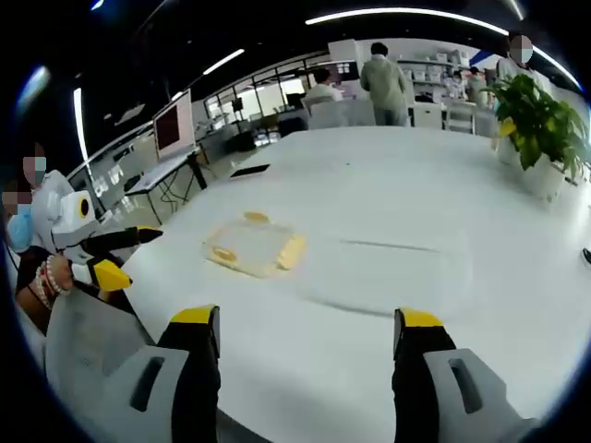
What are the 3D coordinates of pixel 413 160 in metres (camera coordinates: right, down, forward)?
(0.322, -0.188, 0.486)

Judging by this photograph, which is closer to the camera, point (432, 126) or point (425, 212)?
point (425, 212)

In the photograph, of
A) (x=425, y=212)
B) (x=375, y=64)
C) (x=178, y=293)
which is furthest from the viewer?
(x=375, y=64)

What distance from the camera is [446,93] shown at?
3445mm

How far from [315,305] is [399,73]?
277.3 cm

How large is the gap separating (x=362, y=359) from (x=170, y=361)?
171 mm

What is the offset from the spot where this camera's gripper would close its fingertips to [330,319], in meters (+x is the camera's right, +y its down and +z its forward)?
(0.019, 0.051, 0.071)

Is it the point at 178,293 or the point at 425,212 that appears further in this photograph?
the point at 425,212

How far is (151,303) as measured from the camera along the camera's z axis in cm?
26.0

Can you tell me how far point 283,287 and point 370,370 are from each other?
0.500ft

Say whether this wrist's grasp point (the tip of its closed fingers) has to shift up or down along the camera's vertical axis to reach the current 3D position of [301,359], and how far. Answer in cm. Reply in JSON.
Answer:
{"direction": "down", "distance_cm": 8.3}

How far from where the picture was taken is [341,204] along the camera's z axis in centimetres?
37.5

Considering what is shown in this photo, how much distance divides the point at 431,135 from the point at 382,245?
0.766m

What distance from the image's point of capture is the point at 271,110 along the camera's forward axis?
4.686 m

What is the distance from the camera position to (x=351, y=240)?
11.45 inches

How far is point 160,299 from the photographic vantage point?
0.265 metres

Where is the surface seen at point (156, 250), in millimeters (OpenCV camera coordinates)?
(-380, 68, 402)

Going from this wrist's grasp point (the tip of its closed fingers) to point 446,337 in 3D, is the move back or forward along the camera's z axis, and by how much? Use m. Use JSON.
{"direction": "back", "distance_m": 0.064}

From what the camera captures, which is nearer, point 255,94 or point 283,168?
point 283,168

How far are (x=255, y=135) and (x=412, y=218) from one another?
4994mm

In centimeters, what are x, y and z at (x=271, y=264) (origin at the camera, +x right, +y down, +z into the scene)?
(-4.6, 5.9, 28.3)

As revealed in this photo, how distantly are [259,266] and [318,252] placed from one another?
0.092 meters

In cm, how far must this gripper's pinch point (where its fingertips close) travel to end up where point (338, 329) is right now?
8.7

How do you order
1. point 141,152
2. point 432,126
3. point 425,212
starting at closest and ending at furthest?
point 425,212 → point 432,126 → point 141,152

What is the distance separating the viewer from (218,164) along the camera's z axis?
4271 mm

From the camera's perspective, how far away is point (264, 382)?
0.149m

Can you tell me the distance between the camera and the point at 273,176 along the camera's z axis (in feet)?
1.877
